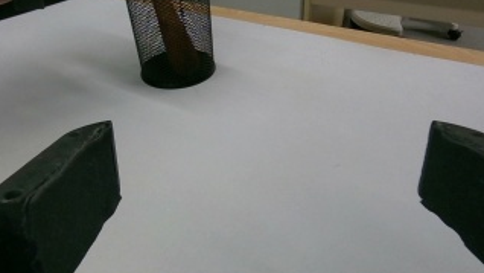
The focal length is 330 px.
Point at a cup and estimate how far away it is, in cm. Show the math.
Location: (175, 28)
Edges: (133, 31), (211, 27)
Span in pixels = √((211 - 133)² + (31 - 27)²) = 78 px
Actual span ≈ 7.6 cm
Distance = focal length × actual span / span in pixels = 330 × 7.6 / 78 = 32.2 cm
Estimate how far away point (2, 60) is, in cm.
41.9
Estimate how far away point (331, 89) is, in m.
0.332
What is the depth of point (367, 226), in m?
0.200
